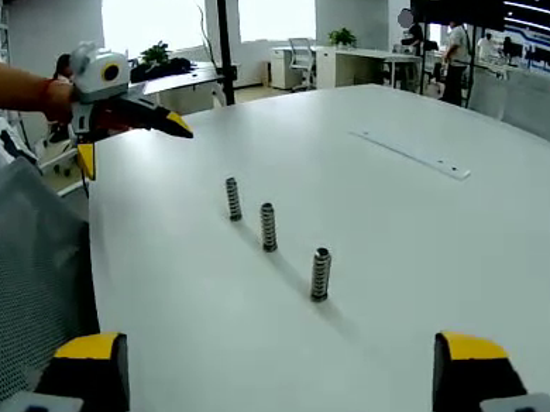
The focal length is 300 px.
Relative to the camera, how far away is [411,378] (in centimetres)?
19.8

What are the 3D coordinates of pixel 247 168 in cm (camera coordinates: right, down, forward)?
(-5.1, -6.8, 54.2)

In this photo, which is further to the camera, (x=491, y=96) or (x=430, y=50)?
(x=430, y=50)

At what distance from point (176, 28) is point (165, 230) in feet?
14.964

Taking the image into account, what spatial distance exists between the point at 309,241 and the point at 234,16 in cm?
500.4

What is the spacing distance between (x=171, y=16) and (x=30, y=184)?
454.2 centimetres

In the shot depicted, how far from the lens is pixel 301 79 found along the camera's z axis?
4623 millimetres

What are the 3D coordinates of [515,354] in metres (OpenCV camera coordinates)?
(0.226, 0.144, 0.186)

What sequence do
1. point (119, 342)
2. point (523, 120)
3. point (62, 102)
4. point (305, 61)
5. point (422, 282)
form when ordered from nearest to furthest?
point (119, 342) → point (422, 282) → point (62, 102) → point (523, 120) → point (305, 61)

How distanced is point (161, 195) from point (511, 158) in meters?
0.771

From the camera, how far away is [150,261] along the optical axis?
1.116ft

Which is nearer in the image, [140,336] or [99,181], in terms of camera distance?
[140,336]

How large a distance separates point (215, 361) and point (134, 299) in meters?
0.121

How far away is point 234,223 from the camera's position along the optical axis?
400 millimetres

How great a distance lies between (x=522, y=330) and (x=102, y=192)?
0.671 m

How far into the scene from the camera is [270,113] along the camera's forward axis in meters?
0.857

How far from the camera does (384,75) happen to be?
12.765 ft

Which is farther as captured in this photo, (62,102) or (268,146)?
(268,146)

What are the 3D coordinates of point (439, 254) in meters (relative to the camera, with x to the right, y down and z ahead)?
(0.199, 0.060, 0.320)

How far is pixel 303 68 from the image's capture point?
4.213 meters

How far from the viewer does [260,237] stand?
1.220ft

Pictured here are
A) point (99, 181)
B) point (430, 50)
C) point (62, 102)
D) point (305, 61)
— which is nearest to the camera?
point (62, 102)

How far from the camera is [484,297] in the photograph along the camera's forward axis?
254 millimetres
